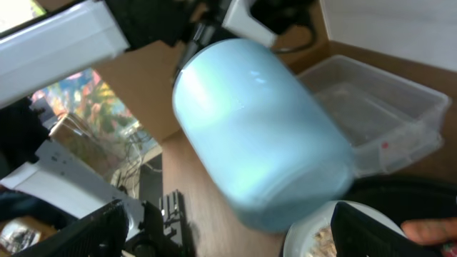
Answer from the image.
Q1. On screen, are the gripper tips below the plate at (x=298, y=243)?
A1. no

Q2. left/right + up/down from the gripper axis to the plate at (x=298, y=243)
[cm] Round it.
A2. 13 centimetres right; 28 centimetres down

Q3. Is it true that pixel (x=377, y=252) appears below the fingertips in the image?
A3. yes

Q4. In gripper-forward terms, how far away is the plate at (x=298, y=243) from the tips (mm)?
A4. 216 millimetres

